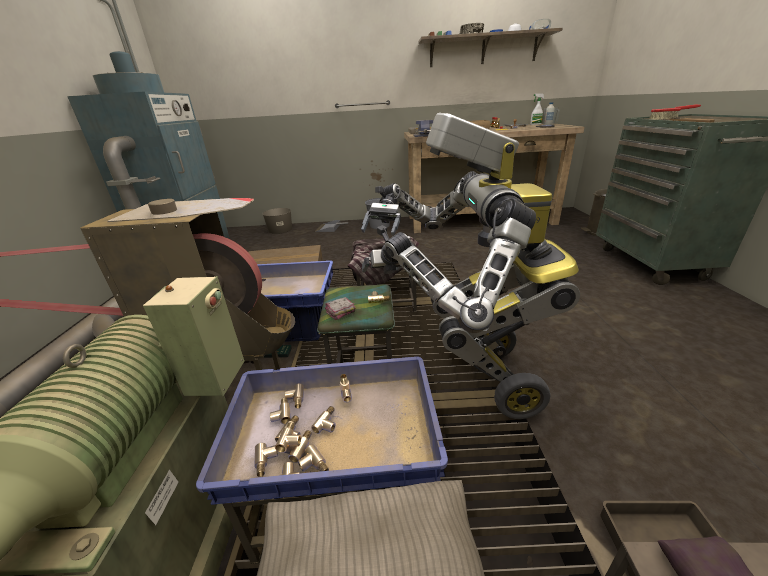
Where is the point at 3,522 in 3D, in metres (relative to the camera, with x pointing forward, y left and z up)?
(0.520, 0.579, -0.357)

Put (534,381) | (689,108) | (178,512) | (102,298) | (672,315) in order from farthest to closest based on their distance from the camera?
1. (102,298)
2. (689,108)
3. (672,315)
4. (534,381)
5. (178,512)

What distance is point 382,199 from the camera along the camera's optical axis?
1.366m

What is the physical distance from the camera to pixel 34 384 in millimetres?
1202

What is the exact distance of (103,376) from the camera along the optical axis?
70.7cm

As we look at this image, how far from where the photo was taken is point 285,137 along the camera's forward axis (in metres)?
3.472

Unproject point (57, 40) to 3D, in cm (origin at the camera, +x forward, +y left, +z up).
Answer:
(220.8, 211.0, 160.0)

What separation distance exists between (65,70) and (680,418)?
3.908 m

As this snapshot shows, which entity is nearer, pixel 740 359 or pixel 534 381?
pixel 534 381

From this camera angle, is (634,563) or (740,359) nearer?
(634,563)

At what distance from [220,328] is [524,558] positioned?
4.042 ft

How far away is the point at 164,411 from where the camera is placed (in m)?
0.884

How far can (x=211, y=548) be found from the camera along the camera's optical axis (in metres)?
0.957

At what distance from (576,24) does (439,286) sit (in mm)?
3588

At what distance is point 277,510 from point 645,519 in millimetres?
1082

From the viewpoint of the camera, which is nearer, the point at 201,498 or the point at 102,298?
the point at 201,498

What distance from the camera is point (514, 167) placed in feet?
11.999

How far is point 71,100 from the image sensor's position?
2244 mm

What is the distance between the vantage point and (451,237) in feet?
10.589

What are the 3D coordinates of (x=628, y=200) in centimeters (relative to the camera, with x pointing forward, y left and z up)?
(236.7, -169.4, 60.6)

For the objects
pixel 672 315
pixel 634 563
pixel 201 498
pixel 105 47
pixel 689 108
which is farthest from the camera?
pixel 105 47

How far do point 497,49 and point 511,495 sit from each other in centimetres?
358.3

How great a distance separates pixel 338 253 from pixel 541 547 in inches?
96.56
